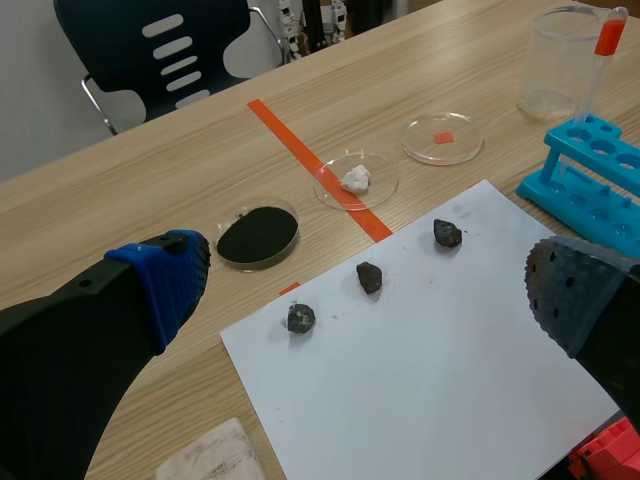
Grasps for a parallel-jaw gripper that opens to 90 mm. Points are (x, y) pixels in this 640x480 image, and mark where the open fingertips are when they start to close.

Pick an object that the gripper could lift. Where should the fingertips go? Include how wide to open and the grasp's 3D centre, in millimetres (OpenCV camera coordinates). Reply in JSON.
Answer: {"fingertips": [[347, 284], [394, 275]], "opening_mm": 41, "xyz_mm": [41, 28, 343]}

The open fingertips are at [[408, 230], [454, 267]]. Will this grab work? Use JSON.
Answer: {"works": false, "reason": "slips"}

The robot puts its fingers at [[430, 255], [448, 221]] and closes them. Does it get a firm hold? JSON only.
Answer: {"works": true}

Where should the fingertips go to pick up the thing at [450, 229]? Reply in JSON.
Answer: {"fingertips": [[422, 220], [470, 255]]}

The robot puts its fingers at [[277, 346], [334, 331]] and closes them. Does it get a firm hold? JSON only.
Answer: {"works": false, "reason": "slips"}

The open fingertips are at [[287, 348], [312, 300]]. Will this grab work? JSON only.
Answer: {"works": true}

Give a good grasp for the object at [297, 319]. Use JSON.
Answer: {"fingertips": [[275, 333], [327, 313]]}

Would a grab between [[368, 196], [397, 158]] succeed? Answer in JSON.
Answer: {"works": false, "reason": "slips"}

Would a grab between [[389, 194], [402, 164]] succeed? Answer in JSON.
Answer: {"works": false, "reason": "misses"}

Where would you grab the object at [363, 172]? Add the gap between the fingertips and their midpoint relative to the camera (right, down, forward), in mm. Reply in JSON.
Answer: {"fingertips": [[332, 183], [380, 179]], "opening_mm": 52, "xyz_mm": [35, -71, 426]}

